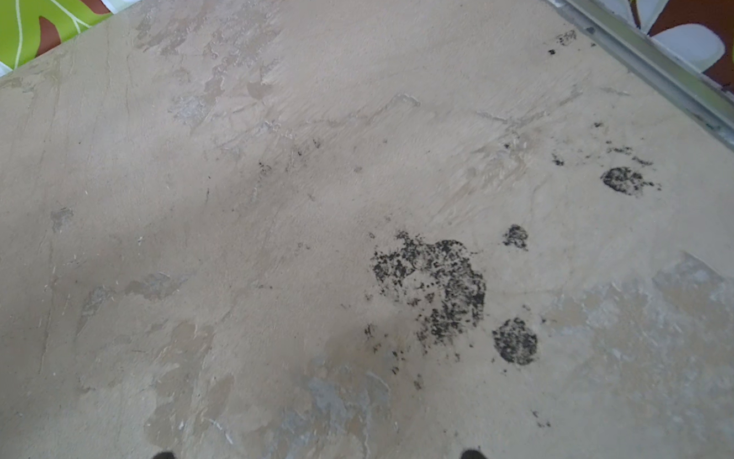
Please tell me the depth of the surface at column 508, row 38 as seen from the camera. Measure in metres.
Close to 0.26m.
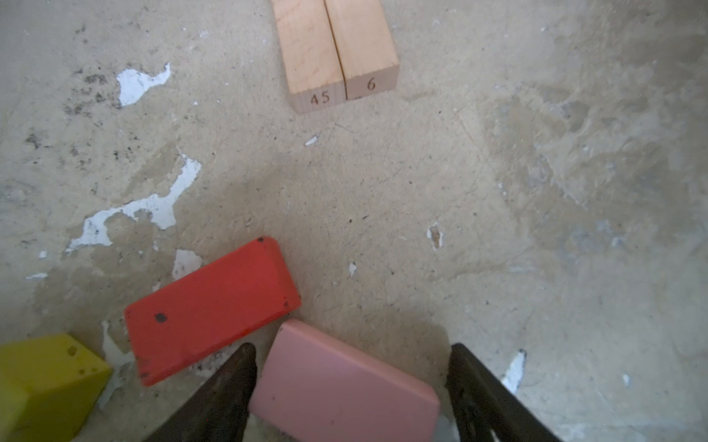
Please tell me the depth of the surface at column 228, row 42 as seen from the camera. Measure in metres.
Close to 0.13m.
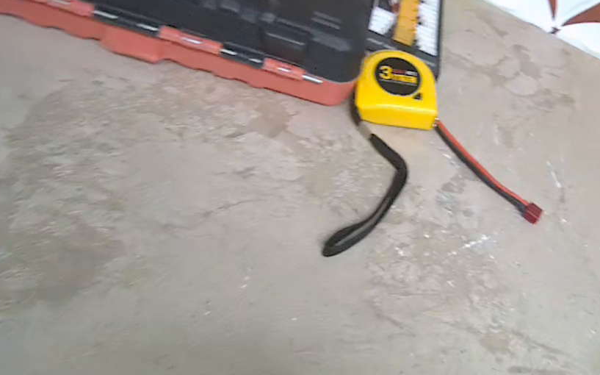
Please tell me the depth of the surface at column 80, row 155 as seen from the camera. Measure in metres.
Close to 0.30m.
